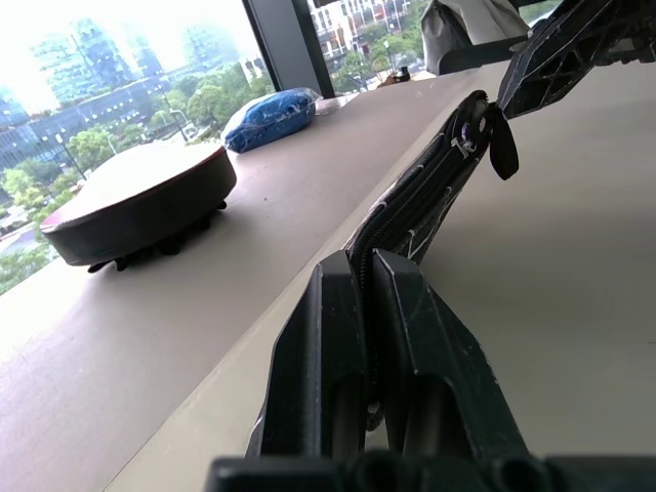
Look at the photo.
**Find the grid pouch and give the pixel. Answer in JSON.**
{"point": [425, 200]}

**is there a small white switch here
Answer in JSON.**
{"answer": false}

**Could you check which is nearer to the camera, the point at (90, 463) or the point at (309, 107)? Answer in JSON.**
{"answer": "point at (90, 463)"}

